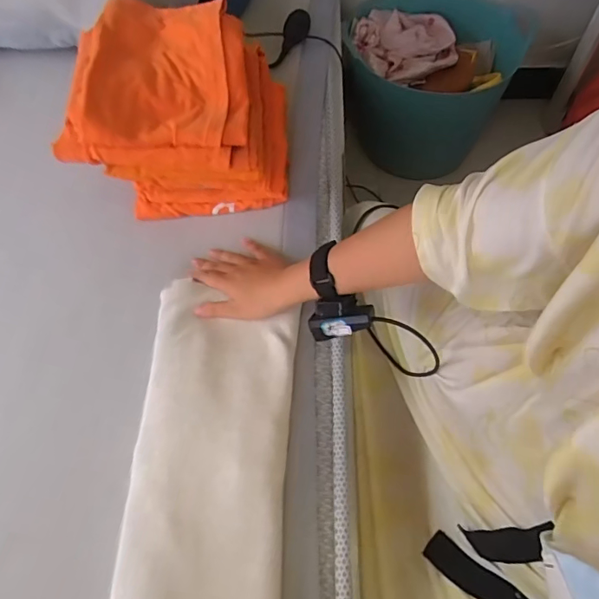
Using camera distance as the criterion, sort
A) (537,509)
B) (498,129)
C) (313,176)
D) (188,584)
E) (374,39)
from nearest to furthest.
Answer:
(537,509), (188,584), (313,176), (374,39), (498,129)

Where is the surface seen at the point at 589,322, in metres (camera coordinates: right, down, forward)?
(0.229, 0.017, 0.362)

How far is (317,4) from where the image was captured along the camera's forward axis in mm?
886

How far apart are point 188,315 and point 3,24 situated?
560mm

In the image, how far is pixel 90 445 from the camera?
1.888ft

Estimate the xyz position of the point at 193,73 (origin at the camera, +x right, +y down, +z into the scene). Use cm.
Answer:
(-12.8, -27.9, 58.6)

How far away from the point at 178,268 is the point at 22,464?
0.277 meters

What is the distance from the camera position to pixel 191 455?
516 millimetres

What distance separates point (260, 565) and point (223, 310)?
10.73 inches

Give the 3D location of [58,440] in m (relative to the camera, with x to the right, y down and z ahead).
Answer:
(-0.259, 0.151, 0.568)

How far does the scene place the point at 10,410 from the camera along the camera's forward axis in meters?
0.566

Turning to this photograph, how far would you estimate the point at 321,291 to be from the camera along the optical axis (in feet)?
1.696

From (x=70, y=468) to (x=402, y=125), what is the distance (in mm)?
984

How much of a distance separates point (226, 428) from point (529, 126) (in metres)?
1.123

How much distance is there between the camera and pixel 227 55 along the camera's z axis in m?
0.588

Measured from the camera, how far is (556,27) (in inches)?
42.71

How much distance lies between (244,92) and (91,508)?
1.645 feet

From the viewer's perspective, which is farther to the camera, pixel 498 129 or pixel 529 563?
pixel 498 129

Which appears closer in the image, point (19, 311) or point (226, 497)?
point (226, 497)

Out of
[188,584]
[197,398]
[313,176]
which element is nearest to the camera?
[188,584]

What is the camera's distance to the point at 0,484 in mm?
541

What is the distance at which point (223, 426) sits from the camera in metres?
0.534
